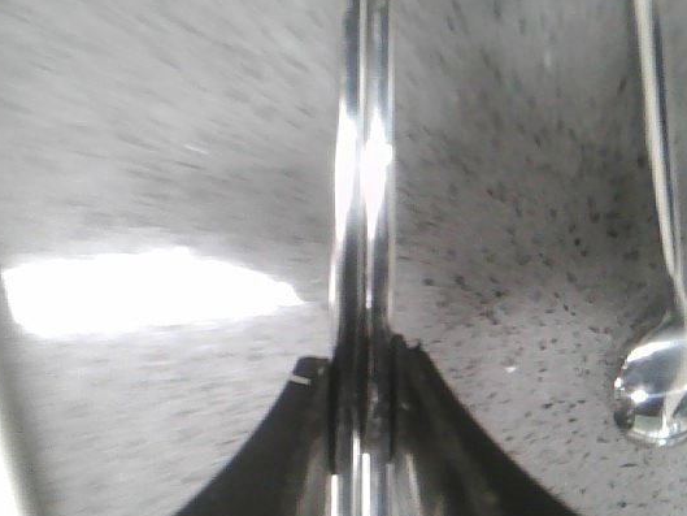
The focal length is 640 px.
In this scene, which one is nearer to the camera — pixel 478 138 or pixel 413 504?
pixel 413 504

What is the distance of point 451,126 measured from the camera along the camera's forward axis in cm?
17.3

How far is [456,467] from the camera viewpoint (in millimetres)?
78

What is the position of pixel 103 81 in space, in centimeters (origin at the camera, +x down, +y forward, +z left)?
(-4.7, 16.9, 6.4)

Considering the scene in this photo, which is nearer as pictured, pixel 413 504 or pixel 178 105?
pixel 413 504

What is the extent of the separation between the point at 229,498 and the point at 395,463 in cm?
4.4

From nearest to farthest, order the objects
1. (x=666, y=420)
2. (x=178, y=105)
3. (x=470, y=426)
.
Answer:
(x=470, y=426), (x=178, y=105), (x=666, y=420)

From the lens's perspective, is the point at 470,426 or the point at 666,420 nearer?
the point at 470,426

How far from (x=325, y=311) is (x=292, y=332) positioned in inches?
0.45

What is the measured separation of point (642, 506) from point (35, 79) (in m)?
0.21

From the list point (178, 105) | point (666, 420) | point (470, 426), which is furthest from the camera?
point (666, 420)

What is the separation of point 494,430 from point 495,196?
7.1 cm

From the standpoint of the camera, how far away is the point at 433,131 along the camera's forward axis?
0.17 metres

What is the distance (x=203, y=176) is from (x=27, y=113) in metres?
0.05

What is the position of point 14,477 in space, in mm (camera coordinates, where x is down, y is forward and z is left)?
(65, 196, 97)

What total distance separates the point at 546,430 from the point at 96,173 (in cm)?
15.0

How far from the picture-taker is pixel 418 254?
0.596 feet

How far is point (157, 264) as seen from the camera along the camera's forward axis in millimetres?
182

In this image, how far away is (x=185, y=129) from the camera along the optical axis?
173 mm

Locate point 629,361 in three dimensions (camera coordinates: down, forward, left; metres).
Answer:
(0.030, 0.190, -0.084)

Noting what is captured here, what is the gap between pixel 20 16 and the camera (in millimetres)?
165

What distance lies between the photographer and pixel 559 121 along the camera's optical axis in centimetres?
17.3

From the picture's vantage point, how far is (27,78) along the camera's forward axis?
169 mm
